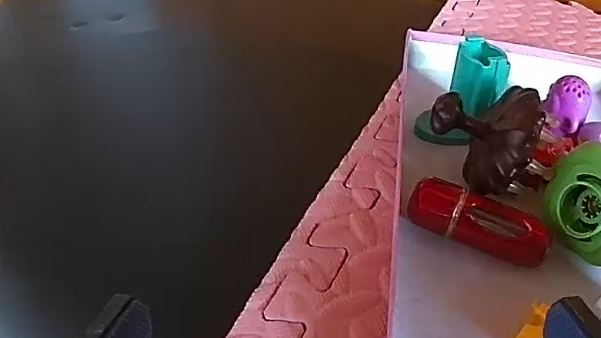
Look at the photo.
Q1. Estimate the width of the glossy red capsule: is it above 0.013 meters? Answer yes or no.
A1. yes

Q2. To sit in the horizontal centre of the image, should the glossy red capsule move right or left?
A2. left

